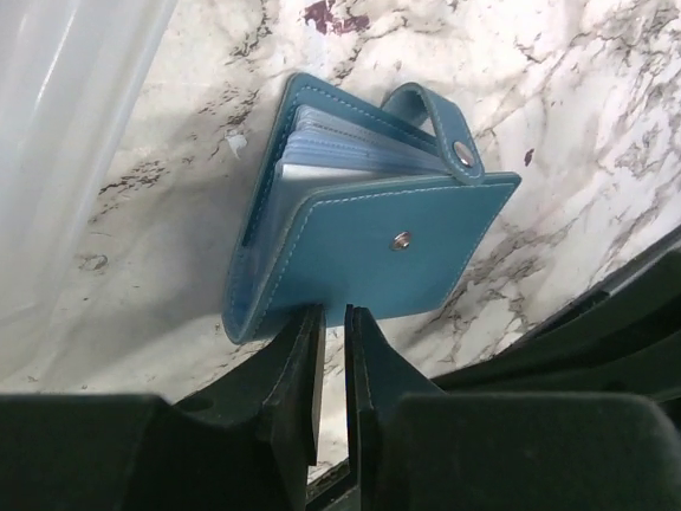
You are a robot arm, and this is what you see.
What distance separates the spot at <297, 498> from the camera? ~9.2 centimetres.
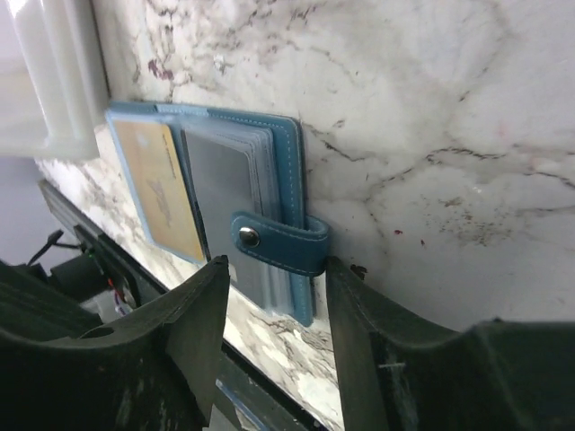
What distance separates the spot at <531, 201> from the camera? ~8.7 centimetres.
